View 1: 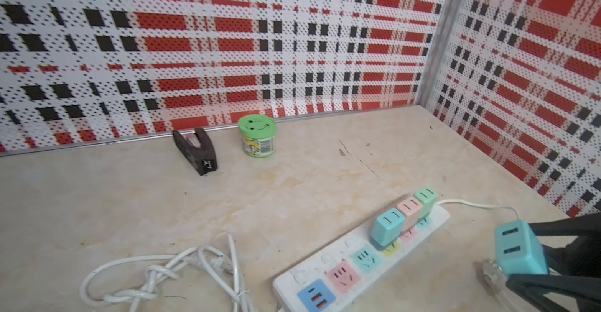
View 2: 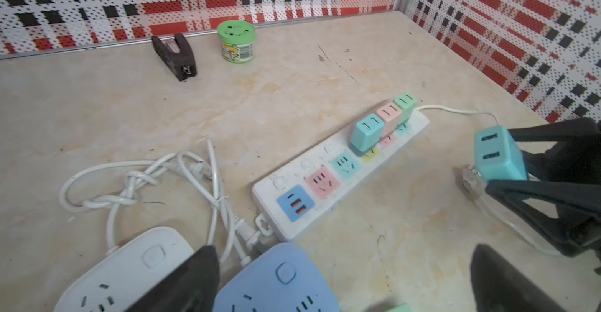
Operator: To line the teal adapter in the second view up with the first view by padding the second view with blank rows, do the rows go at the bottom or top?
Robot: top
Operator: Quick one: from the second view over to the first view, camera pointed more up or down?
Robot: up
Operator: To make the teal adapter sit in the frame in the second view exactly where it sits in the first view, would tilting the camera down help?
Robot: no
